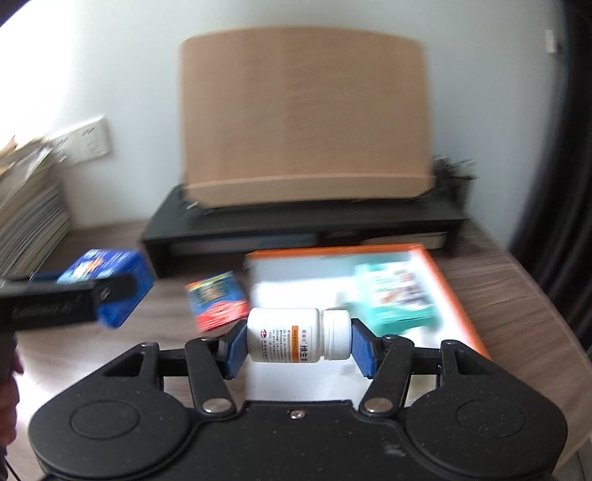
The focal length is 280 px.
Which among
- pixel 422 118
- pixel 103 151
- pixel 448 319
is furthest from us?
pixel 103 151

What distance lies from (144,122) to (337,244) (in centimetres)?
43.7

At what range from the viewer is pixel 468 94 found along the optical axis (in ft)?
1.44

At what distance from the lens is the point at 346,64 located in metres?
0.33

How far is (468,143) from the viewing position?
0.51m

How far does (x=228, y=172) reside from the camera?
0.38 metres

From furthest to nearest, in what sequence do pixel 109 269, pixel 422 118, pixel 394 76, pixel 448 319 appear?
pixel 422 118 → pixel 394 76 → pixel 448 319 → pixel 109 269

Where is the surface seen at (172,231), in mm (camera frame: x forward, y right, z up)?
(350, -171, 38)

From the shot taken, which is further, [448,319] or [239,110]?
[239,110]

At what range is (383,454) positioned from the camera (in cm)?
4.1

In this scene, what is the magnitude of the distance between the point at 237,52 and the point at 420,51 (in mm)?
287

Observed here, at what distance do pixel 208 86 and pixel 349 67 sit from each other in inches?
8.12

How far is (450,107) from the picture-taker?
1.505ft

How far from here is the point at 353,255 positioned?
35.6 centimetres

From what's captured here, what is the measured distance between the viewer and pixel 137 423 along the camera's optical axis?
0.145 ft

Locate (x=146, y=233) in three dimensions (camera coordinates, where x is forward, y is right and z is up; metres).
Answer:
(0.348, -0.215, 0.036)

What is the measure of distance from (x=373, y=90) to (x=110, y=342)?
1.672ft

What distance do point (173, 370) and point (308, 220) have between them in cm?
29.8

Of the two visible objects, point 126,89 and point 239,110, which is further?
point 126,89

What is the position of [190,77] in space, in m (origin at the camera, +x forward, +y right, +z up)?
(0.315, -0.156, 0.264)

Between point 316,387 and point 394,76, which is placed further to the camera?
point 394,76

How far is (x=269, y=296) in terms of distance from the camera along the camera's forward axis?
35.4 centimetres

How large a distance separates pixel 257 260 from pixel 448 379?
30.4cm
